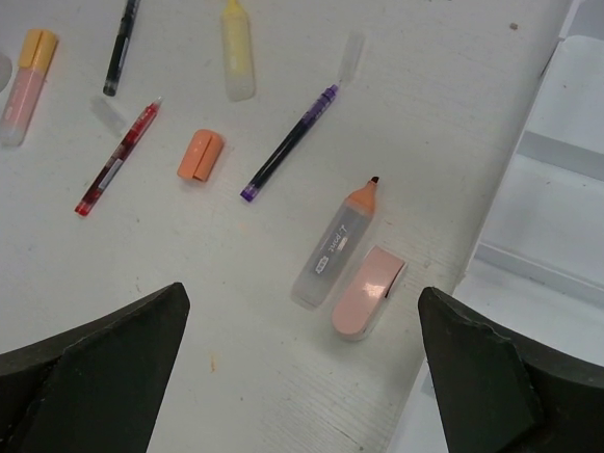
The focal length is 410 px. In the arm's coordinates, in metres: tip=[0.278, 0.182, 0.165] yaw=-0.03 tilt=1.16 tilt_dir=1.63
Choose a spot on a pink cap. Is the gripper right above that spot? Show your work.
Pink cap: pixel (357, 308)
Going straight down, the gripper lands at: (344, 322)
Offset right in the picture ≈ 0.008 m
Offset up in the picture ≈ 0.009 m
Picture right, in the arm's axes = (cos(yaw), sin(yaw)) = (cos(-0.03), sin(-0.03)) = (1.000, -0.030)
Picture up, in the arm's axes = (-sin(yaw), cos(yaw)) = (0.030, 1.000)
Move = offset right * picture right + offset up * picture up = 0.008 * (1.000, -0.030) + 0.009 * (0.030, 1.000) = (0.008, 0.009) m
New position = tip + move = (0.278, 0.182) + (0.008, 0.009) = (0.286, 0.191) m
Length of the move = sqrt(0.008^2 + 0.009^2) = 0.012 m
Lined up (within 0.02 m)? 0.012 < 0.02, so yes
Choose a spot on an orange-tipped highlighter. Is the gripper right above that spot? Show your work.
Orange-tipped highlighter: pixel (326, 261)
Going straight down, the gripper lands at: (344, 322)
Offset right in the picture ≈ -0.016 m
Offset up in the picture ≈ 0.046 m
Picture right, in the arm's axes = (cos(yaw), sin(yaw)) = (cos(-0.03), sin(-0.03)) = (1.000, -0.030)
Picture up, in the arm's axes = (-sin(yaw), cos(yaw)) = (0.030, 1.000)
Move = offset right * picture right + offset up * picture up = -0.016 * (1.000, -0.030) + 0.046 * (0.030, 1.000) = (-0.015, 0.046) m
New position = tip + move = (0.278, 0.182) + (-0.015, 0.046) = (0.263, 0.228) m
Length of the move = sqrt((-0.015)^2 + 0.046^2) = 0.048 m
Lined up (within 0.02 m)? 0.048 >= 0.02, so no
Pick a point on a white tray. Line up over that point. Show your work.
White tray: pixel (560, 266)
Going straight down, the gripper lands at: (344, 322)
Offset right in the picture ≈ 0.138 m
Offset up in the picture ≈ 0.038 m
Picture right, in the arm's axes = (cos(yaw), sin(yaw)) = (cos(-0.03), sin(-0.03)) = (1.000, -0.030)
Picture up, in the arm's axes = (-sin(yaw), cos(yaw)) = (0.030, 1.000)
Move = offset right * picture right + offset up * picture up = 0.138 * (1.000, -0.030) + 0.038 * (0.030, 1.000) = (0.139, 0.034) m
New position = tip + move = (0.278, 0.182) + (0.139, 0.034) = (0.417, 0.216) m
Length of the move = sqrt(0.139^2 + 0.034^2) = 0.143 m
Lined up to begin with (within 0.02 m)? 0.143 >= 0.02, so no
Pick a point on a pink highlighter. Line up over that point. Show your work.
Pink highlighter: pixel (41, 42)
Going straight down, the gripper lands at: (344, 322)
Offset right in the picture ≈ -0.292 m
Offset up in the picture ≈ 0.269 m
Picture right, in the arm's axes = (cos(yaw), sin(yaw)) = (cos(-0.03), sin(-0.03)) = (1.000, -0.030)
Picture up, in the arm's axes = (-sin(yaw), cos(yaw)) = (0.030, 1.000)
Move = offset right * picture right + offset up * picture up = -0.292 * (1.000, -0.030) + 0.269 * (0.030, 1.000) = (-0.284, 0.278) m
New position = tip + move = (0.278, 0.182) + (-0.284, 0.278) = (-0.006, 0.460) m
Length of the move = sqrt((-0.284)^2 + 0.278^2) = 0.397 m
Lined up to begin with (within 0.02 m)? 0.397 >= 0.02, so no
